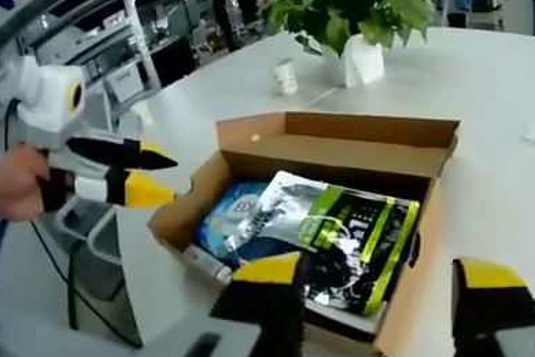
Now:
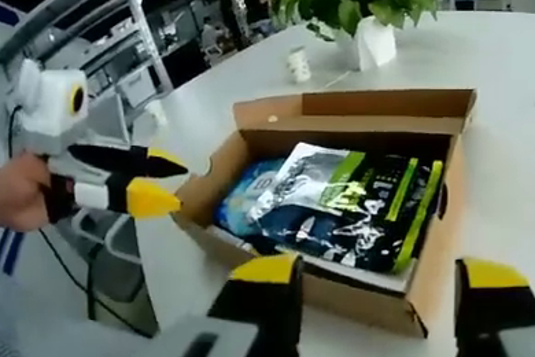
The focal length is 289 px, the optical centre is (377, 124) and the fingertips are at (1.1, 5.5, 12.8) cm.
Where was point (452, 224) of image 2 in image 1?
[425, 266]
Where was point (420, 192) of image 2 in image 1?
[395, 234]
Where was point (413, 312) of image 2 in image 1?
[380, 353]
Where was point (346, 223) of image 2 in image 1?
[321, 261]
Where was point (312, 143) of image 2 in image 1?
[291, 172]
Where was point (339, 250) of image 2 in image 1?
[313, 287]
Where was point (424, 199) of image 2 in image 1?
[398, 242]
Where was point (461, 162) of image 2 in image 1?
[439, 202]
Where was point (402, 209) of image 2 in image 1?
[376, 250]
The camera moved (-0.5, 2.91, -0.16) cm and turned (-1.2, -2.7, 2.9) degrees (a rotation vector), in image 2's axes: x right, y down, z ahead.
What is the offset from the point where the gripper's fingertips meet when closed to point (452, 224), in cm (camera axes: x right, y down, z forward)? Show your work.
Match in image 1: (425, 266)
Lens distortion: too large to triangulate
Depth by eye ≈ 22.3 cm
Right of the camera ≈ 6.2 cm
Down from the camera ≈ 8.3 cm
From the fingertips = (right, down, depth) − fingertips = (6.2, 8.3, 22.3) − (1.1, 5.5, 12.8) = (5.1, 2.8, 9.5) cm
Would closing now pinch that exact spot? no
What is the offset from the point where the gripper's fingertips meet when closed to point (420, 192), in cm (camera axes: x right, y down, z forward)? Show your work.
Match in image 1: (395, 234)
Lens distortion: too large to triangulate
Depth by eye ≈ 22.8 cm
Right of the camera ≈ 3.5 cm
Down from the camera ≈ 5.6 cm
From the fingertips = (right, down, depth) − fingertips = (3.5, 5.6, 22.8) − (1.1, 5.5, 12.8) = (2.4, 0.1, 10.0) cm
Would closing now pinch that exact spot? no
